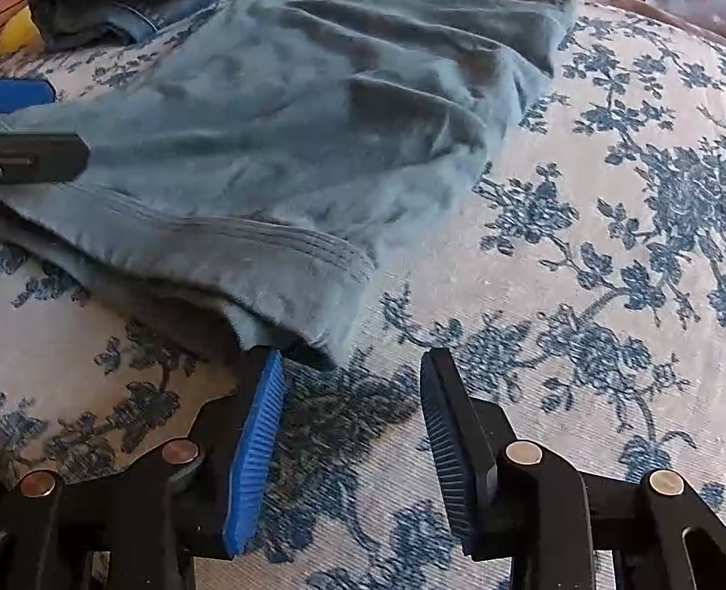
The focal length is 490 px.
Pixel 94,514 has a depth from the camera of 6.8 centimetres.
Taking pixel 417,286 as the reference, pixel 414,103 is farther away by 2.5 centimetres.
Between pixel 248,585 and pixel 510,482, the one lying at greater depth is pixel 248,585.
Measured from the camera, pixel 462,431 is 8.8 centimetres away.
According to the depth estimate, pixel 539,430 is 13.4 centimetres from the camera.
